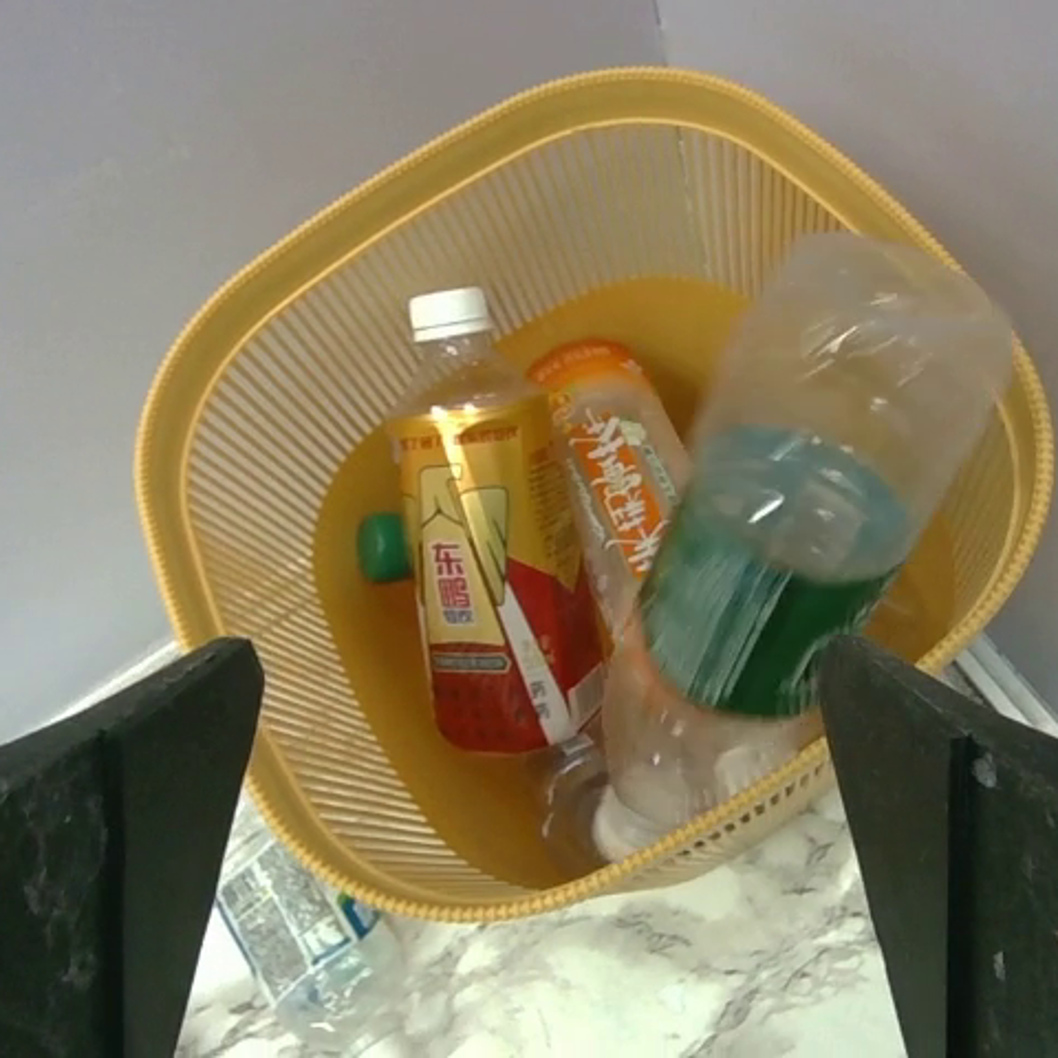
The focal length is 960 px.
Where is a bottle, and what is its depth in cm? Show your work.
Location: (865, 364)
Opposite edges: (678, 507), (870, 612)
Size in the image = √((870 − 678)² + (612 − 507)²) = 219 px
Actual size ≈ 6.2 cm
Depth = focal length × actual size ÷ size in the image = 960 × 6.2 ÷ 219 = 27.2 cm
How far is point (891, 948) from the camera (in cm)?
11.9
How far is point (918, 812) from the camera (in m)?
0.108
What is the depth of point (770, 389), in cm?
26.7
